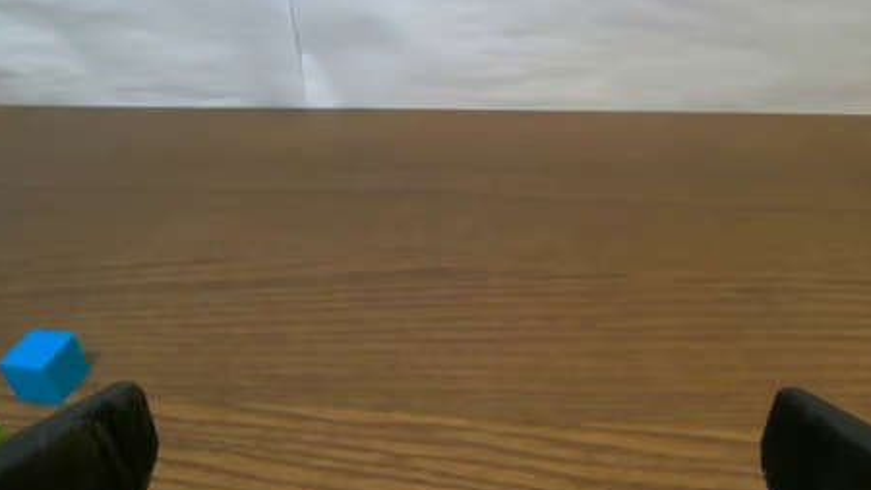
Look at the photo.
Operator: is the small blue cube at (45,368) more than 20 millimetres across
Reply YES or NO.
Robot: YES
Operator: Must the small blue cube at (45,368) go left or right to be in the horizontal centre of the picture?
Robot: right
